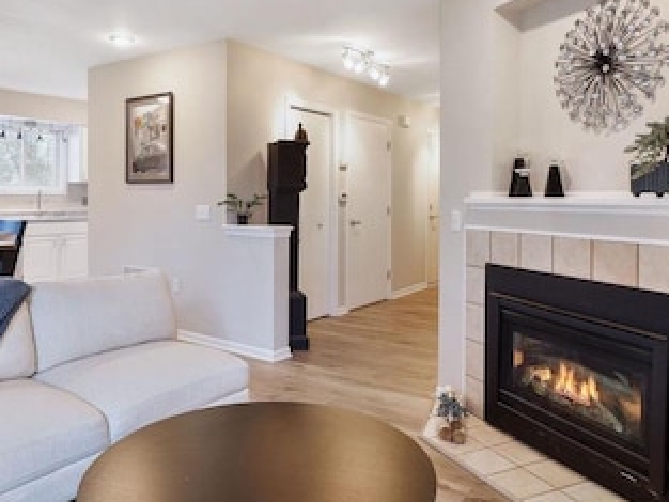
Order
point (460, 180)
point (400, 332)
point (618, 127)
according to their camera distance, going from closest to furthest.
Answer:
point (618, 127) → point (460, 180) → point (400, 332)

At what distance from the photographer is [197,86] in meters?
4.43

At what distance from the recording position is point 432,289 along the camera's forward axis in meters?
7.45

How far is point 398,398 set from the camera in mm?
3500

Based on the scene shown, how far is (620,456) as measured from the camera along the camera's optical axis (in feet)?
7.73

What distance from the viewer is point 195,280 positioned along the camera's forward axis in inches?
182

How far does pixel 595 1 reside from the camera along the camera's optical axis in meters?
2.59

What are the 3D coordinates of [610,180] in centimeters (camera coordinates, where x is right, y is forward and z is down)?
(124, 261, -33)

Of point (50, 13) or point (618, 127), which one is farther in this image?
point (50, 13)

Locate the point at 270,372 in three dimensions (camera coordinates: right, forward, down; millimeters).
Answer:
(-455, 3953, 822)

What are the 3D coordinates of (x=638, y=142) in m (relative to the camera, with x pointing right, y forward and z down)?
(1.15, 2.18, -0.42)

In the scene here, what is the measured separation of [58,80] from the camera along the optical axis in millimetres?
5795

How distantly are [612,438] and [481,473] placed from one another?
1.79ft

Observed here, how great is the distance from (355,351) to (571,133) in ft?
8.01

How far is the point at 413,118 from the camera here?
7.04 meters

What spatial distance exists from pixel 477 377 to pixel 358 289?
3098 mm

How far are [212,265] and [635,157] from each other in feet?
10.2

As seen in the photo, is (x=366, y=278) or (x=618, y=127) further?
(x=366, y=278)

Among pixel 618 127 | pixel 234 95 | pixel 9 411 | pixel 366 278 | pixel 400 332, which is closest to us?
pixel 9 411

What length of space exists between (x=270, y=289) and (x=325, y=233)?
5.31ft

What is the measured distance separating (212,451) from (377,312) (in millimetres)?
4449

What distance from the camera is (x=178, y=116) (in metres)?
4.58

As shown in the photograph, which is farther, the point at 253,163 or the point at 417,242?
the point at 417,242
